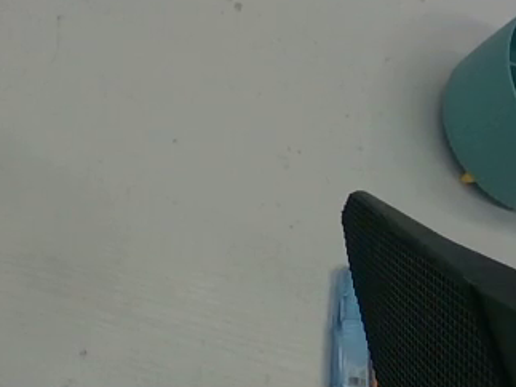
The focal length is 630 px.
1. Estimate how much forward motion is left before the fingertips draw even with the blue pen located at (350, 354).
Along the gripper's pointing direction, the blue pen located at (350, 354) lies ahead of the fingertips by 0.079 m.
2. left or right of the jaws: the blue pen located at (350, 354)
From the hand's current position, the blue pen located at (350, 354) is to the right.
